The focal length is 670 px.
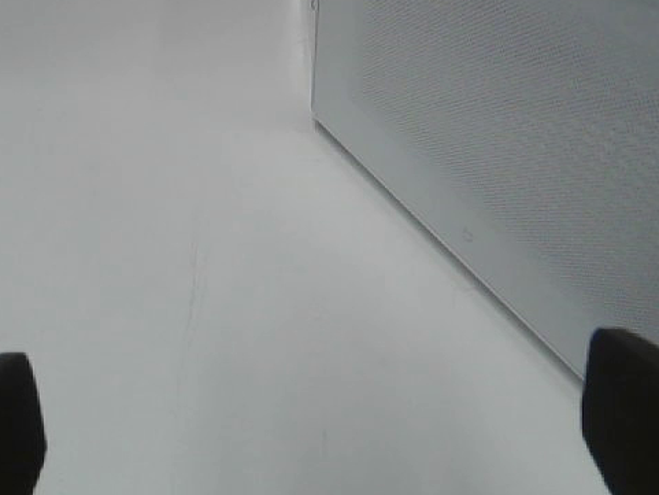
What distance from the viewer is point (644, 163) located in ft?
1.01

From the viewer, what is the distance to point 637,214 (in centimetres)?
32.2

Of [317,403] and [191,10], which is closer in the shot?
[317,403]

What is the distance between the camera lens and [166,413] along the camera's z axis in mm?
384

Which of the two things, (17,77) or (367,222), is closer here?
(367,222)

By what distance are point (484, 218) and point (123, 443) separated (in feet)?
0.81

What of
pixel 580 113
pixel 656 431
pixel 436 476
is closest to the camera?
pixel 656 431

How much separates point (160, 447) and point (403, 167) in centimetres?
24.4

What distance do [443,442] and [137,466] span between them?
0.17 meters

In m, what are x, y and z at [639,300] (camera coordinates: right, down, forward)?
(0.154, 0.026, 0.343)

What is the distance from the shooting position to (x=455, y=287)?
0.45 meters

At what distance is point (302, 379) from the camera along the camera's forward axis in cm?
40.1

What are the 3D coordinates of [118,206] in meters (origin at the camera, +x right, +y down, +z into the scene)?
(-0.152, -0.030, 0.484)

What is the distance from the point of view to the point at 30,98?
1.836ft

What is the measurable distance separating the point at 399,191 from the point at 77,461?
0.28 metres

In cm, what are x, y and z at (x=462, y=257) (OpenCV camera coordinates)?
(9.0, 0.6, 46.0)

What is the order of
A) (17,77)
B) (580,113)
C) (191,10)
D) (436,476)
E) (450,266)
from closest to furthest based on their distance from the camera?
(580,113), (436,476), (450,266), (17,77), (191,10)

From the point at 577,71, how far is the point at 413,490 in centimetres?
22.5

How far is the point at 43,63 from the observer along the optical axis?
59.0cm

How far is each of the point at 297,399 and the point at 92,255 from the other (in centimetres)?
17.4

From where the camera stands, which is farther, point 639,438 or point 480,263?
point 480,263

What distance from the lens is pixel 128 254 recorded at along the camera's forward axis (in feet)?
1.50

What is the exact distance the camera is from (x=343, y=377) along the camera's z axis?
0.40 m
